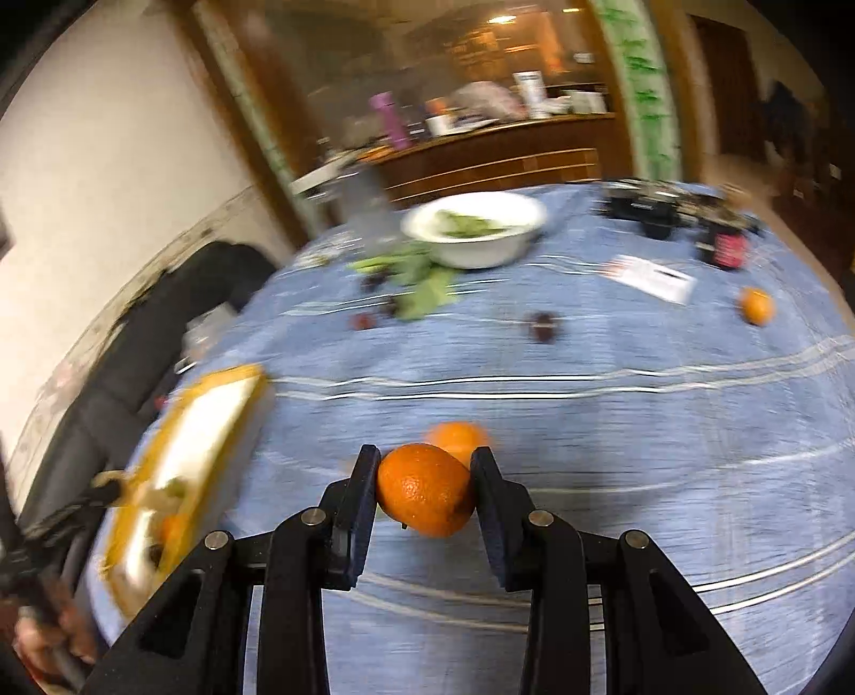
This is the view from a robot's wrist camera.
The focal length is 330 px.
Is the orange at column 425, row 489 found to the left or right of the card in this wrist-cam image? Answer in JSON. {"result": "left"}
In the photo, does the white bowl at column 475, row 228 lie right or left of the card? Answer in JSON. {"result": "left"}
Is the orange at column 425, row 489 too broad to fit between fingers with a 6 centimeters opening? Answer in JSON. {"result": false}
